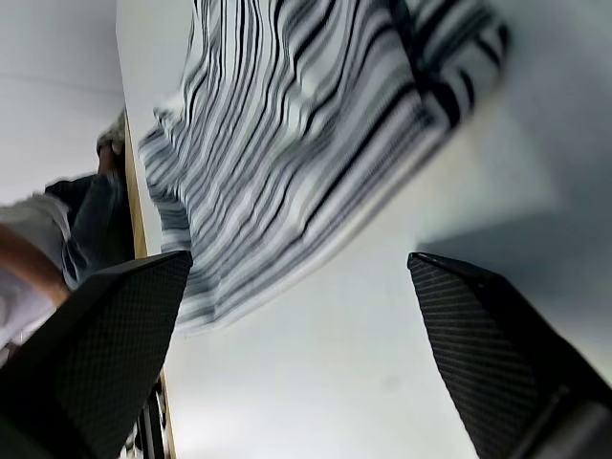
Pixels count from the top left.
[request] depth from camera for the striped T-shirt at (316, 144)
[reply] Around 12.1 centimetres.
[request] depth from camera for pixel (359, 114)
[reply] Around 10.4 centimetres.
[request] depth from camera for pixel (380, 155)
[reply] Around 9.9 centimetres.
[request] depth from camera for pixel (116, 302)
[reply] Around 6.1 centimetres.
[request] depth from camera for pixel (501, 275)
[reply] Around 7.9 centimetres.
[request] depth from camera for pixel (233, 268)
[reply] Around 19.2 centimetres.
